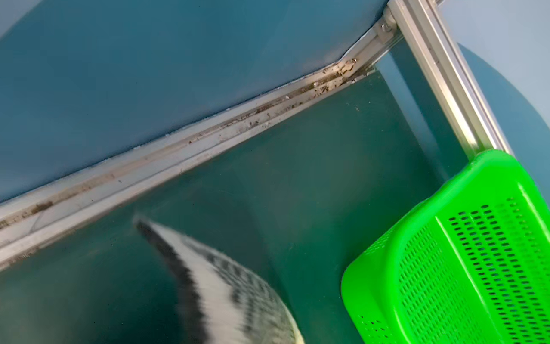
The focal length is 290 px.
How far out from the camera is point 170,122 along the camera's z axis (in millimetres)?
263

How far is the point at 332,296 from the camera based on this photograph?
1.014 ft

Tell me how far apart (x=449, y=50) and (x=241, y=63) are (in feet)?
0.854

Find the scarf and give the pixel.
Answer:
(249, 342)

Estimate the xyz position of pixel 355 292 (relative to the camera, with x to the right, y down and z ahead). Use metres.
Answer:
(0.073, 0.107, 0.276)

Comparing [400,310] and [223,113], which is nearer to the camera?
[400,310]

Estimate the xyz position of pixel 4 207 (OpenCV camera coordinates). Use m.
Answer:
(-0.205, 0.024, 0.189)

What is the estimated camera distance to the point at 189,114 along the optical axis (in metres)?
0.275

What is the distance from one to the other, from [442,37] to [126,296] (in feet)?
1.381

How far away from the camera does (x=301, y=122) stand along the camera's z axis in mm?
357

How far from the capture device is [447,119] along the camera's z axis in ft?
1.344

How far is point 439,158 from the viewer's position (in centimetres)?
44.2

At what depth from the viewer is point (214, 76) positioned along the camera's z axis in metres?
0.247

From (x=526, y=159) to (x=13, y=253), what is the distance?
1.920 feet

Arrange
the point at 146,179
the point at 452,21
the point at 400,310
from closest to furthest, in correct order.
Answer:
the point at 400,310 → the point at 146,179 → the point at 452,21

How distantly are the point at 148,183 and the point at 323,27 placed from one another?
22.4 centimetres

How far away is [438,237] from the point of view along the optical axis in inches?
16.03

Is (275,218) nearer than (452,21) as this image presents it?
Yes
